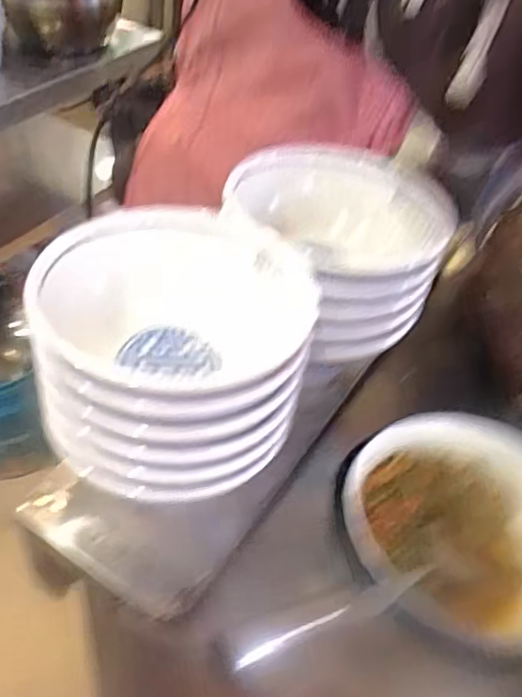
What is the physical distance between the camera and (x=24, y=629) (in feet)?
3.835

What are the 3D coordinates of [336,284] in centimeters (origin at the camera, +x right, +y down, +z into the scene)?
(5.6, -4.9, 51.3)

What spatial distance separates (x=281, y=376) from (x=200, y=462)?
0.263 feet

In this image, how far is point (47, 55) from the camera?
1420mm

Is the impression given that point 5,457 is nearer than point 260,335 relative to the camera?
No

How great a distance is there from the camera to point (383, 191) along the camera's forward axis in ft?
2.071

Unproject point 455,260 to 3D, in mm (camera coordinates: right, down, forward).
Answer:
(261, -117, 916)

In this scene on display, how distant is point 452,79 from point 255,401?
0.230 metres

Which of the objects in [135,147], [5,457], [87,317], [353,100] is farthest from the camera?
[5,457]

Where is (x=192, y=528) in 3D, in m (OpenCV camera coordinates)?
(-0.062, 0.157, 0.508)

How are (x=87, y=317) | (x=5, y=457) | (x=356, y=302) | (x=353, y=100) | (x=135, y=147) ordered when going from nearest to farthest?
(x=87, y=317)
(x=356, y=302)
(x=353, y=100)
(x=135, y=147)
(x=5, y=457)

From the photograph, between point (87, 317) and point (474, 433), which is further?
point (474, 433)

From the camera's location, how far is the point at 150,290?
484mm

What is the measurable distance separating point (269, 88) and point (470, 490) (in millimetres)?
471

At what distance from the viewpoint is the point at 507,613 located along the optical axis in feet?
1.719

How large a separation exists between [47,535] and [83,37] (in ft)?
4.549

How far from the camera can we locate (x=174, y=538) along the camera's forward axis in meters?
0.500

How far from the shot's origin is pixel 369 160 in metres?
0.625

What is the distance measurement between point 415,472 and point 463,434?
0.054 m

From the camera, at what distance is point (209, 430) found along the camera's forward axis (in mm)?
387

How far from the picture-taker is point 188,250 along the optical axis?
484mm

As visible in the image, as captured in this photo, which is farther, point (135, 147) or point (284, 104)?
point (135, 147)

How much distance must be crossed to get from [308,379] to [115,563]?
275mm
